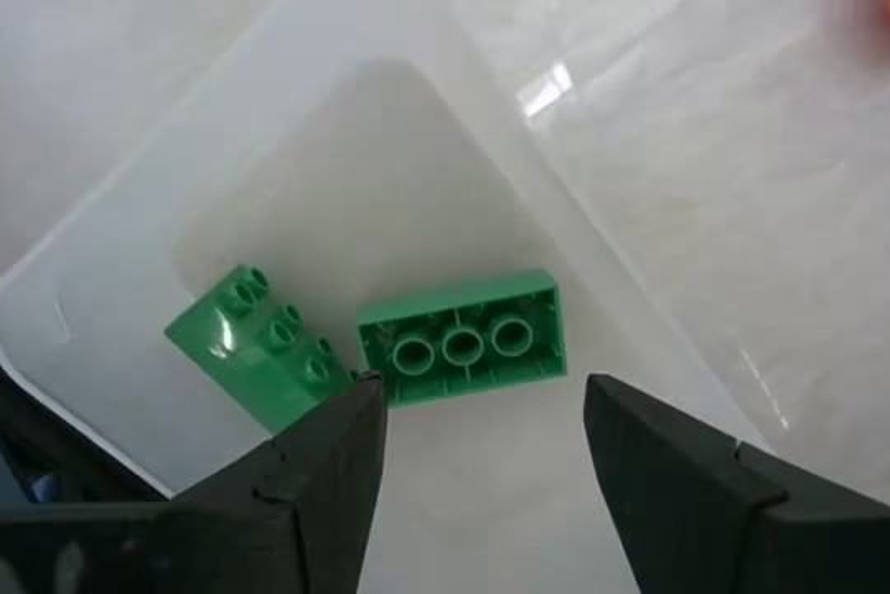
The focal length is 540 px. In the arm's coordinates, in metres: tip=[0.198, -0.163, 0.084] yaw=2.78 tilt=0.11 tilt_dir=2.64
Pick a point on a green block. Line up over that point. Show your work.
Green block: at (455, 340)
Where the gripper would land: (450, 288)
Offset right in the image ≈ 0.001 m
Offset up in the image ≈ -0.018 m
Image right, in the arm's axes = (cos(yaw), sin(yaw)) = (cos(2.78), sin(2.78)) = (-0.935, 0.354)
Image up, in the arm's axes = (-sin(yaw), cos(yaw)) = (-0.354, -0.935)
Move = offset right * image right + offset up * image up = 0.001 * (-0.935, 0.354) + (-0.018) * (-0.354, -0.935) = (0.005, 0.017) m
New position = tip + move = (0.198, -0.163) + (0.005, 0.017) = (0.203, -0.146) m
Length of the move = sqrt(0.005^2 + 0.017^2) = 0.018 m
Lined up to begin with (within 0.02 m)? 0.018 < 0.02, so yes
